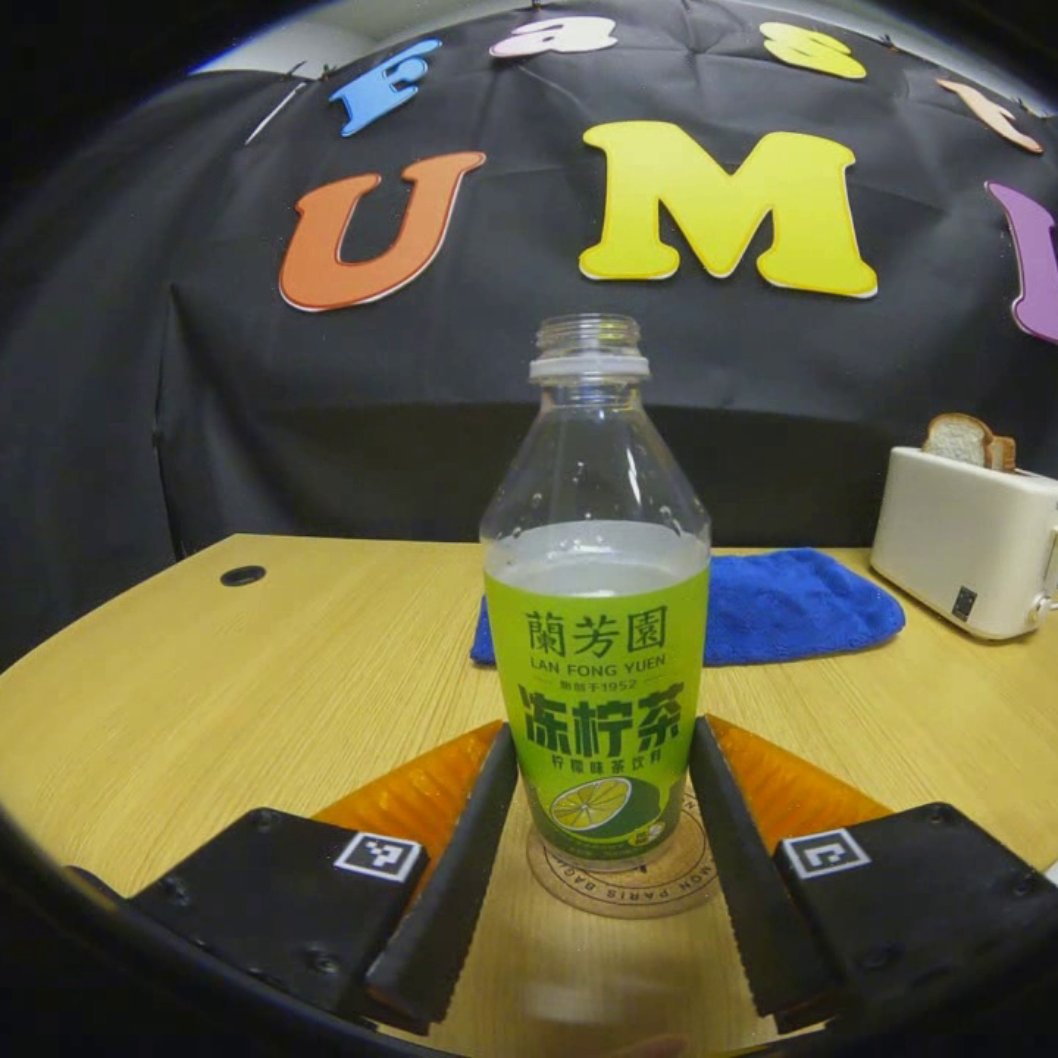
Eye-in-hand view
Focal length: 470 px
Query: Does the width of the bottle exceed 3 cm?
Result: yes
Query: Camera distance of the round coaster? Answer in a sentence.
Result: The camera sees the round coaster at a depth of 11.7 cm.
